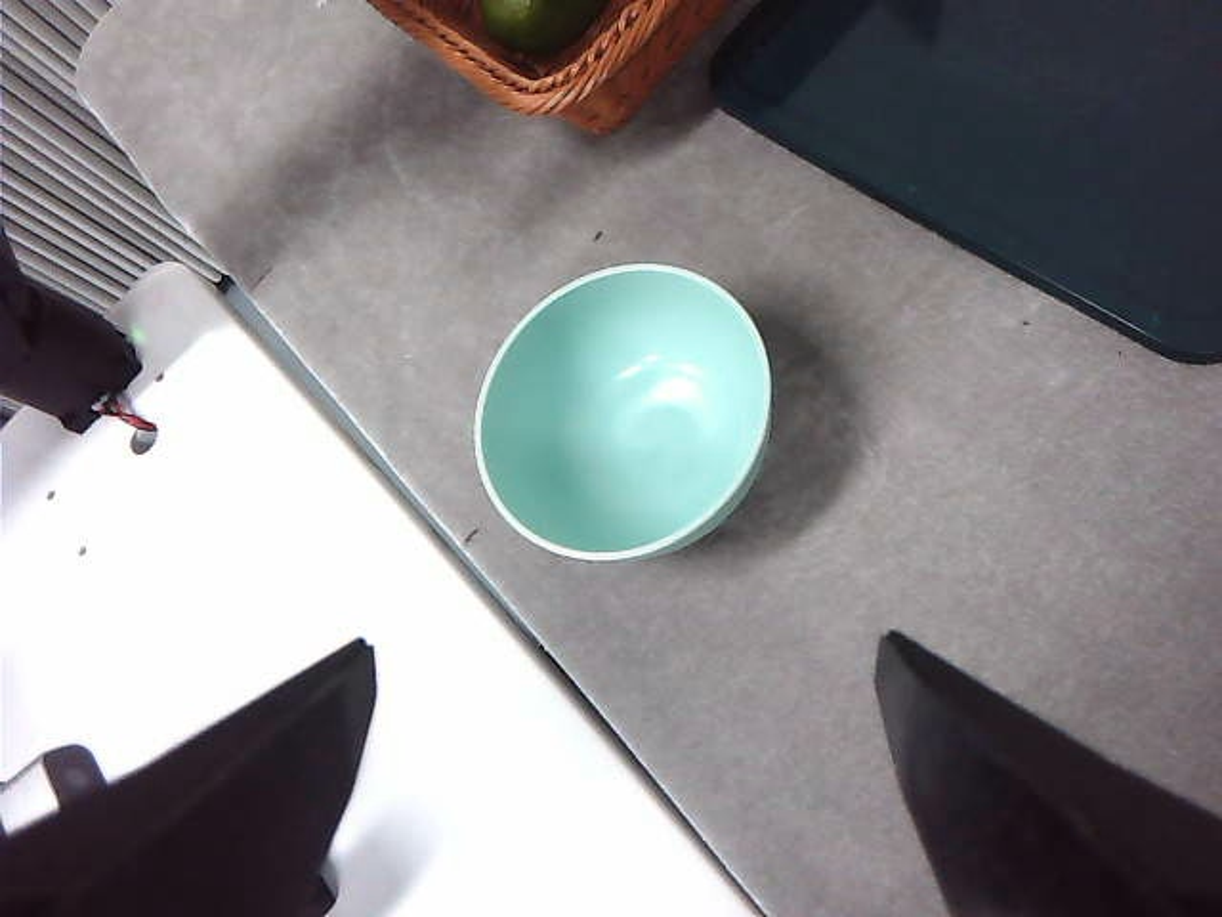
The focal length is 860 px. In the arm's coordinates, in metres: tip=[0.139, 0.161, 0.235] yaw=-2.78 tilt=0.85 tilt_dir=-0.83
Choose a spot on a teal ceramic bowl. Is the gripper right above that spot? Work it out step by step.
Teal ceramic bowl: at (625, 400)
Going straight down, the gripper lands at: (858, 762)
Gap right in the image ≈ -0.085 m
Gap up in the image ≈ 0.151 m
Image right, in the arm's axes = (cos(yaw), sin(yaw)) = (cos(-2.78), sin(-2.78)) = (-0.935, -0.354)
Image up, in the arm's axes = (-sin(yaw), cos(yaw)) = (0.354, -0.935)
Move = gap right × image right + gap up × image up = -0.085 × (-0.935, -0.354) + 0.151 × (0.354, -0.935) = (0.133, -0.111) m
Goal = tip + move = (0.139, 0.161) + (0.133, -0.111) = (0.272, 0.050) m
Distance to move = √(0.133² + (-0.111)²) = 0.173 m
Lined up (within 0.02 m)? 0.173 ≥ 0.02, so no
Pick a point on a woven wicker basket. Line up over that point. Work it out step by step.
Woven wicker basket: at (596, 85)
Going straight down, the gripper lands at: (858, 762)
Gap right in the image ≈ -0.075 m
Gap up in the image ≈ 0.273 m
Image right, in the arm's axes = (cos(yaw), sin(yaw)) = (cos(-2.78), sin(-2.78)) = (-0.935, -0.354)
Image up, in the arm's axes = (-sin(yaw), cos(yaw)) = (0.354, -0.935)
Move = gap right × image right + gap up × image up = -0.075 × (-0.935, -0.354) + 0.273 × (0.354, -0.935) = (0.167, -0.229) m
Goal = tip + move = (0.139, 0.161) + (0.167, -0.229) = (0.306, -0.068) m
Distance to move = √(0.167² + (-0.229)²) = 0.283 m
Lined up before the move (within 0.02 m)? 0.283 ≥ 0.02, so no
